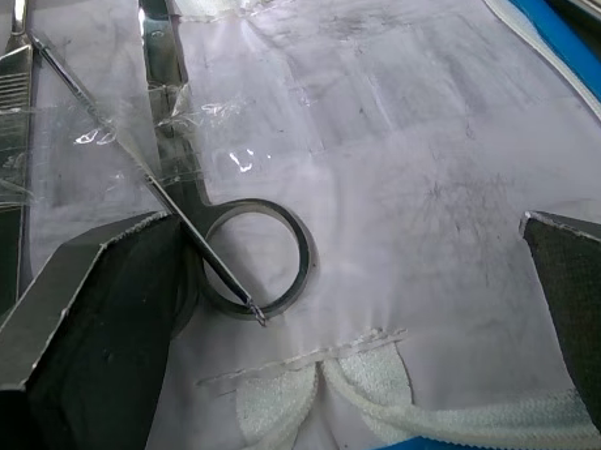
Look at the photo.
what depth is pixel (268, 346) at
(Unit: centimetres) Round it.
9 centimetres
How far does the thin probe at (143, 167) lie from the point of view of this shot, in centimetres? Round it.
11 centimetres
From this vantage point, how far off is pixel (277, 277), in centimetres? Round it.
10 centimetres
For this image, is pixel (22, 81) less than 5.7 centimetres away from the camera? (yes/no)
No
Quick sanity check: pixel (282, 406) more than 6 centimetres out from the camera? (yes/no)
Yes
